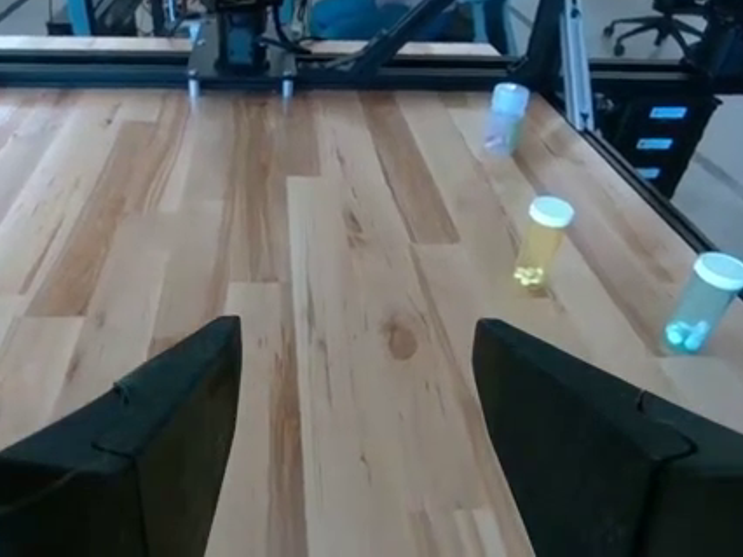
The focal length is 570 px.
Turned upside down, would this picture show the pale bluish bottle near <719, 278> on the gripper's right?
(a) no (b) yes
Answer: a
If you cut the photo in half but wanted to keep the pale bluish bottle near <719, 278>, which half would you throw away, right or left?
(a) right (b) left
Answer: b
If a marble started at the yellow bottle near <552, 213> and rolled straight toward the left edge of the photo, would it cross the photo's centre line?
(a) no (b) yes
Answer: b
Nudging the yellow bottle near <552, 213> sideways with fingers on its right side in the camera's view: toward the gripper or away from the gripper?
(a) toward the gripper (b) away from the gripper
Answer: a
